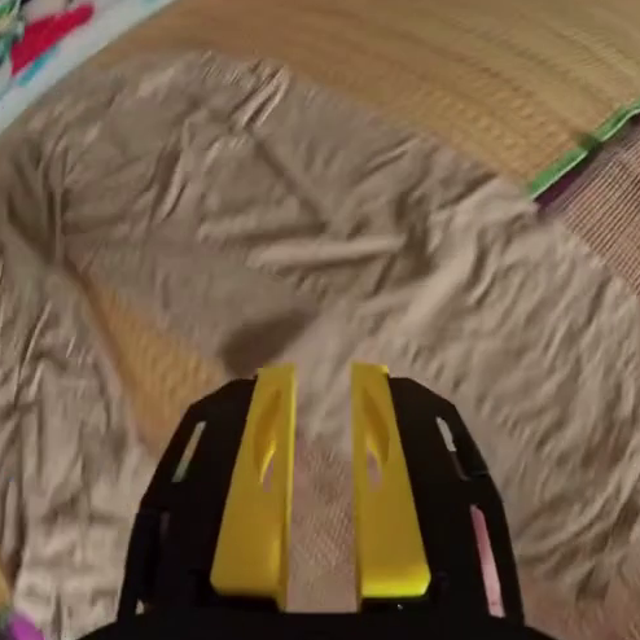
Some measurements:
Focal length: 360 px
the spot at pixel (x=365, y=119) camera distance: 465 mm
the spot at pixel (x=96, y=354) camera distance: 420 mm
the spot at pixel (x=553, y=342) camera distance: 323 mm
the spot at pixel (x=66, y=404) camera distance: 406 mm
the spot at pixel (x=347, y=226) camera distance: 406 mm
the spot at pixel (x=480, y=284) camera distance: 356 mm
